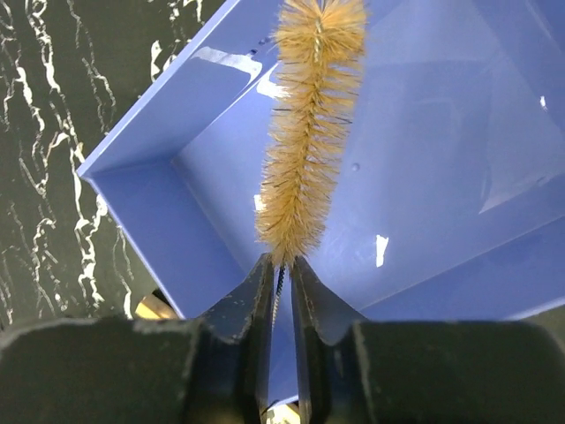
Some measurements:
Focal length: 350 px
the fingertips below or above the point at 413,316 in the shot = above
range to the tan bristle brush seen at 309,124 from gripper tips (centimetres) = 6
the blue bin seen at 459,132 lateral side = right
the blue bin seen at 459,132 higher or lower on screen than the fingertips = higher
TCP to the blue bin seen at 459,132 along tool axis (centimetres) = 7
